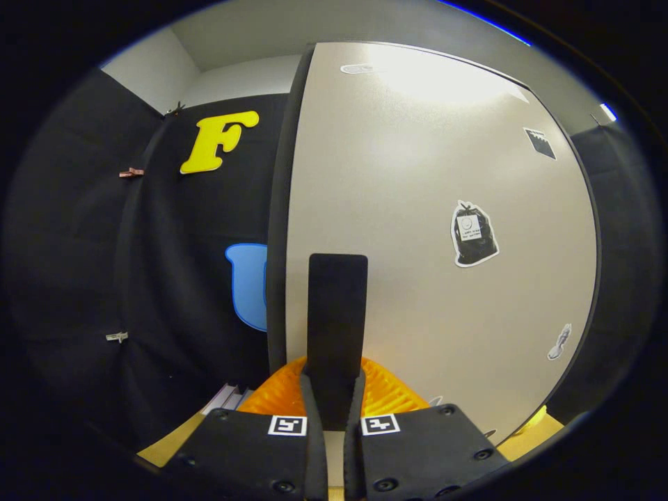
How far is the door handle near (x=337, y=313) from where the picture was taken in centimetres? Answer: 11.0 cm
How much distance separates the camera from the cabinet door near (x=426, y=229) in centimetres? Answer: 14.2 cm
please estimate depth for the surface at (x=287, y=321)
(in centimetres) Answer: 14.1 cm
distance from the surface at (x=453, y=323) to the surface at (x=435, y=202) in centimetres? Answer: 9.8 cm
